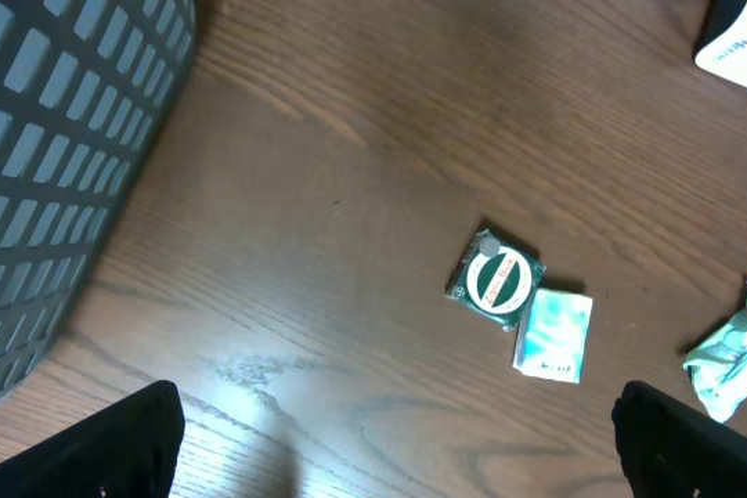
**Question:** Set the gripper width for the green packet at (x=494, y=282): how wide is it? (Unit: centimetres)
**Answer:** approximately 6.6cm

